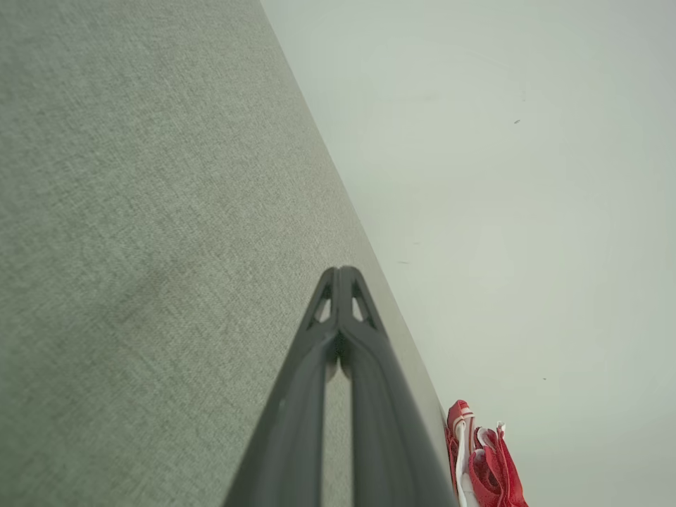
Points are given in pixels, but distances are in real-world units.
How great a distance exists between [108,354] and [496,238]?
1.837ft

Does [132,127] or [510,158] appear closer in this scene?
[132,127]

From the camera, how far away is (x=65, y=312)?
0.347 ft

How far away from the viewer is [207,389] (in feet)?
0.493

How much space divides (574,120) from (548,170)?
73mm

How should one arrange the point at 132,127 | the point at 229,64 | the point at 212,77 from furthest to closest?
the point at 229,64, the point at 212,77, the point at 132,127

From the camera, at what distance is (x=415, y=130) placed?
19.16 inches

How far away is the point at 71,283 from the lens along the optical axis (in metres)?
0.109

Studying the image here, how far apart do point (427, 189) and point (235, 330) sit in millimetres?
422

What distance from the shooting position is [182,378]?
140 millimetres

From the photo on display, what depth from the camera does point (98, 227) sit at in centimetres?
12.1

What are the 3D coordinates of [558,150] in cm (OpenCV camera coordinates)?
(31.5, -14.8, 48.8)

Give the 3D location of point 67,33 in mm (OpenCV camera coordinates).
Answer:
(-106, -86, 124)

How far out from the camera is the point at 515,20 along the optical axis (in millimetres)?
418

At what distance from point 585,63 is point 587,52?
1.4cm

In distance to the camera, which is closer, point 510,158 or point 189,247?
point 189,247

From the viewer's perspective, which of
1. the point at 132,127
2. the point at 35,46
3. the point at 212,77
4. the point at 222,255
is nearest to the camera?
the point at 35,46

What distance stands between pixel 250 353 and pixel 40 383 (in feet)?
0.309

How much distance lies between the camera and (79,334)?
10.8cm

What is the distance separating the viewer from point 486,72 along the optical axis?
446 millimetres

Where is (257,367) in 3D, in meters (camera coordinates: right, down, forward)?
(-0.043, 0.060, 0.182)

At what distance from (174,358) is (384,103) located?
440 mm
